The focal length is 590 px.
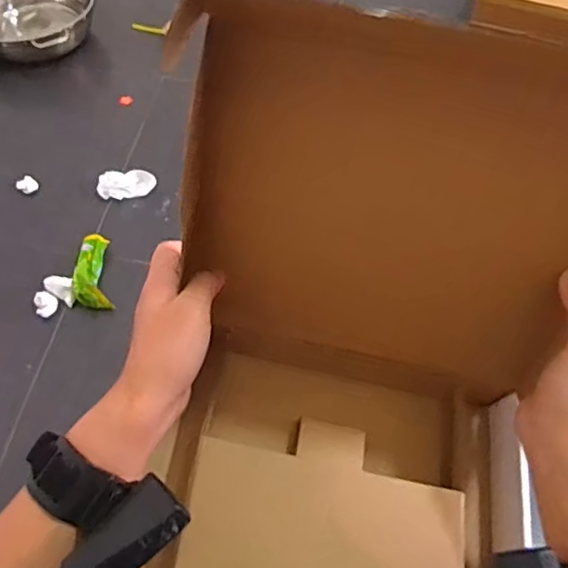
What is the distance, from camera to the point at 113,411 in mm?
354

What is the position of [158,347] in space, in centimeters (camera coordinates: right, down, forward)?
(-7.8, 3.9, 36.6)

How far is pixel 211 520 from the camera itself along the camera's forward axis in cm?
40.8

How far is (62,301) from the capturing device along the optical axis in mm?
1082

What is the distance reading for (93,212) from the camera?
4.049ft

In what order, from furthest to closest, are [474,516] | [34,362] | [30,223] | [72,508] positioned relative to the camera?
[30,223] → [34,362] → [474,516] → [72,508]

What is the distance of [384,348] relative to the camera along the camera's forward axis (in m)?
0.463

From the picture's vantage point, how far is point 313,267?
45.1cm

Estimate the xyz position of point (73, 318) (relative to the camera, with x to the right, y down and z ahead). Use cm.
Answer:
(-39.1, 6.4, 107.9)

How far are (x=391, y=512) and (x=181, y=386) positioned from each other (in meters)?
0.177

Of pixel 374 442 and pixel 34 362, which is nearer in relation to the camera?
pixel 374 442

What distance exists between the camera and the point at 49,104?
153.6 centimetres

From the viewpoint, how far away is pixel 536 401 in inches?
14.64

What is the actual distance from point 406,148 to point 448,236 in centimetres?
7.1

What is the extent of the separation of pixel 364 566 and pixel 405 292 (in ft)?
0.635

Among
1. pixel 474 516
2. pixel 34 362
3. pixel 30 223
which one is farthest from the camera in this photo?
pixel 30 223

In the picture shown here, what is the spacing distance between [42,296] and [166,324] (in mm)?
791

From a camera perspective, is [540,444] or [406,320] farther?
[406,320]

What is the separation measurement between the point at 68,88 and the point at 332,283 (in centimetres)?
144.2

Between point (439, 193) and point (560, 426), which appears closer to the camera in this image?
point (560, 426)

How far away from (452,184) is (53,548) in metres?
0.354

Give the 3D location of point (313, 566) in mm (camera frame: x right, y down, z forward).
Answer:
(19, 192, 415)

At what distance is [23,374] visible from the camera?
102.8 centimetres
